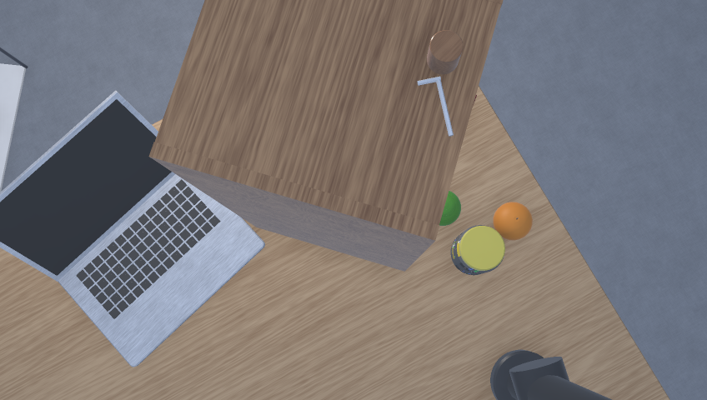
What's the camera depth reading for the jar near 478,250? A rough figure will do.
Answer: 1.1 metres
What's the camera's distance to the hex key near 442,100? A rough figure will do.
Answer: 0.6 metres
What's the depth to the laptop near 122,230? A rough figure will do.
Answer: 1.2 metres
How far does the jar near 478,250 sit from the cylinder near 444,52? A rough figure will do.
Answer: 0.6 metres
What's the depth to the cylinder near 444,52? A rough figure will do.
Answer: 0.6 metres
From the spot at pixel 631,167, how far is the laptop near 122,230? A rough figure will do.
Answer: 1.5 metres
